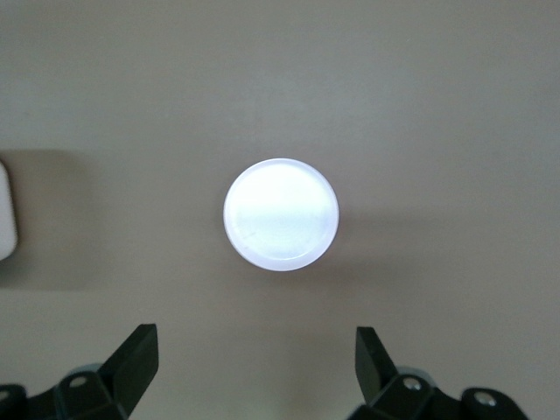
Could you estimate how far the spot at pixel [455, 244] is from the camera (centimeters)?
54.8 centimeters
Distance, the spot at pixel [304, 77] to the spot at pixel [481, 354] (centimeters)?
54.9 centimeters
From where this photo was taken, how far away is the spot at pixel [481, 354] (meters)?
0.572 meters
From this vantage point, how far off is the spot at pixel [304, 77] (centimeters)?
52.7 centimeters
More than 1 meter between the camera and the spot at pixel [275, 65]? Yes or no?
no
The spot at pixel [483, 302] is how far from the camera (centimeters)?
55.9 centimeters
